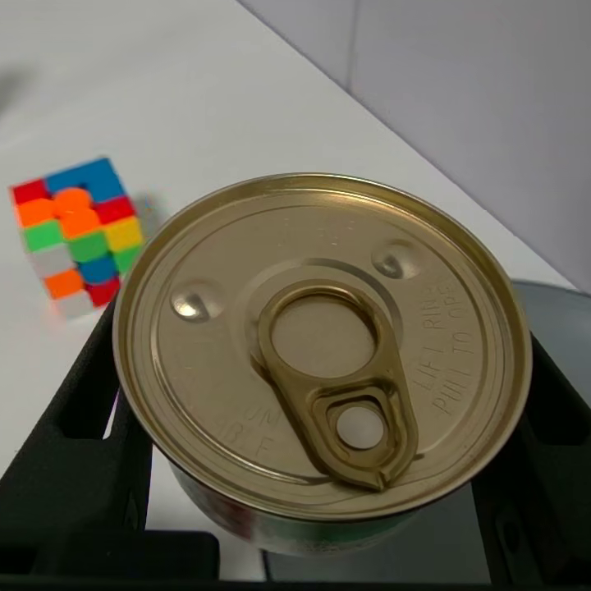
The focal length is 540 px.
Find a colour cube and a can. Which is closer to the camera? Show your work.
Colour cube: pixel (80, 228), depth ≈ 25.9 cm
Can: pixel (321, 339), depth ≈ 9.3 cm
Compare the depths: 9.3 < 25.9
Closer: can
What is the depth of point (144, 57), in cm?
47.4
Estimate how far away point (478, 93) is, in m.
0.316
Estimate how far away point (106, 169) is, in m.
0.281
